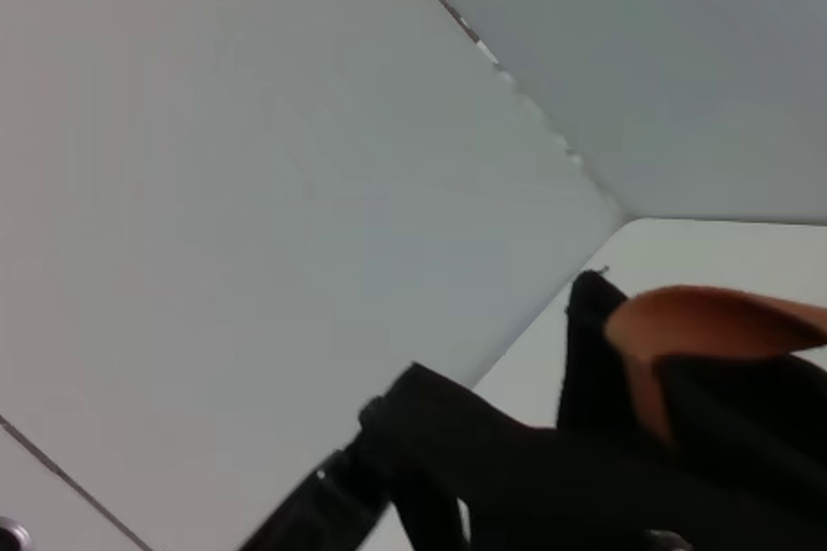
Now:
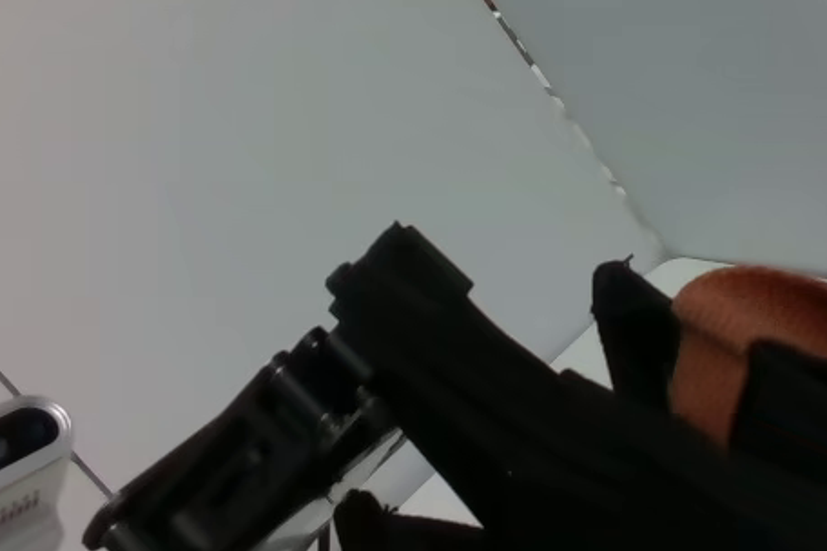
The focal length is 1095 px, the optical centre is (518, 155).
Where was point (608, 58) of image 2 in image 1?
[549, 28]
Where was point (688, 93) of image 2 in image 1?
[628, 54]
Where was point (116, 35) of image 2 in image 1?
[59, 48]
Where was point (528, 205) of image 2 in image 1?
[488, 182]
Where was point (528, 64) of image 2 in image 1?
[473, 40]
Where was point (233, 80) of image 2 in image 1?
[181, 83]
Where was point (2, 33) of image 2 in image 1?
out of view
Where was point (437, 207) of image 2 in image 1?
[398, 191]
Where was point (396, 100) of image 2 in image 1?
[346, 89]
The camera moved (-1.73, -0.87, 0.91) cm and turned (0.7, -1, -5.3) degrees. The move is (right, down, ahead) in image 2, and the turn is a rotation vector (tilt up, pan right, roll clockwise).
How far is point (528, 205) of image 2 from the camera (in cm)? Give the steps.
In image 1: (488, 182)
Lens distortion: small
Without the rotation = (488, 182) rotated by (-0.7, 1, 5.3) degrees = (504, 193)
Parallax in x = 504 − 528 = -24 px
Pixels from centre = 504 − 518 = -14 px
Depth = (focal length × move right − pixels from centre × move ahead) / parallax = (1095 × (-1.73) − (-14) × 0.91) / (-24) = (-1894.35 − (-12.74)) / (-24) = -1881.61 / (-24) = 78.4 cm
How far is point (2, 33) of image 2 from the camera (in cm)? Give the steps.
In image 1: out of view, so can't triangulate
Depth ≈ 66.3 cm
